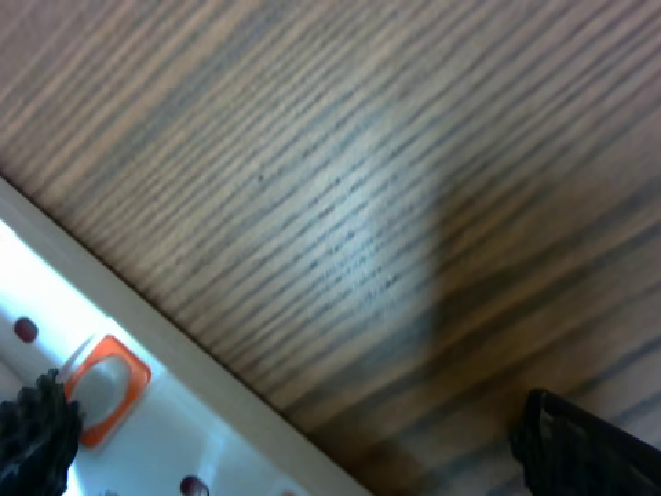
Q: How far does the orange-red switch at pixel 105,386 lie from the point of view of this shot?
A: About 9.8cm from the camera.
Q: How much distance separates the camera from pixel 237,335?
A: I'd say 11.6cm.
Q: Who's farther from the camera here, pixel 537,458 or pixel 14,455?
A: That's pixel 537,458.
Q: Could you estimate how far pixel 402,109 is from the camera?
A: Depth: 10.5cm.
